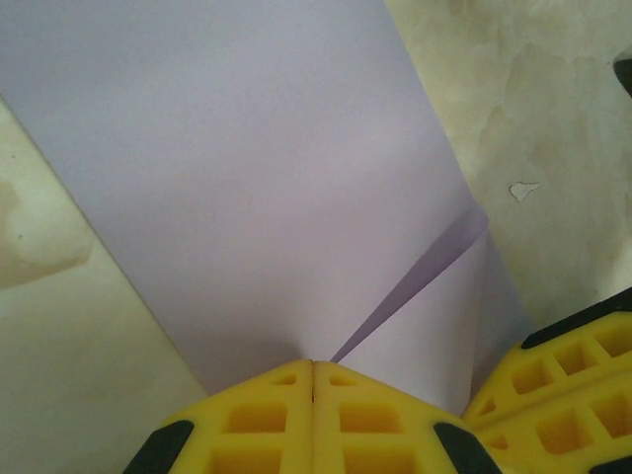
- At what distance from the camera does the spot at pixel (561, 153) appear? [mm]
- 150 millimetres
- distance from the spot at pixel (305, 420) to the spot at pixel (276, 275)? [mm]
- 37 millimetres
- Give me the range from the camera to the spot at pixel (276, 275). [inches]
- 3.7 inches
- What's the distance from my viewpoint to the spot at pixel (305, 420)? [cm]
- 6.5 centimetres
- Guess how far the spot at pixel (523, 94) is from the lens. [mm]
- 141 millimetres
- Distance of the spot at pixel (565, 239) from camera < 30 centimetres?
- Yes
